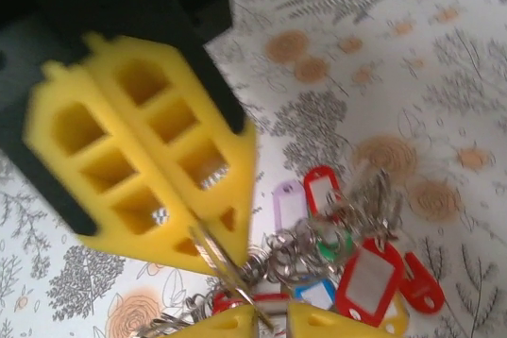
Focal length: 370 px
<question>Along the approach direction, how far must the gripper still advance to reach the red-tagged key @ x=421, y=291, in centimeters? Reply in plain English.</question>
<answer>To be level with the red-tagged key @ x=421, y=291, the gripper must still advance 7.9 centimeters.</answer>
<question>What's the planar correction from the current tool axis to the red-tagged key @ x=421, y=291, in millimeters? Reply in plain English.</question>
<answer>The sideways and vertical offset from the gripper's axis to the red-tagged key @ x=421, y=291 is 80 millimeters right and 62 millimeters down.</answer>
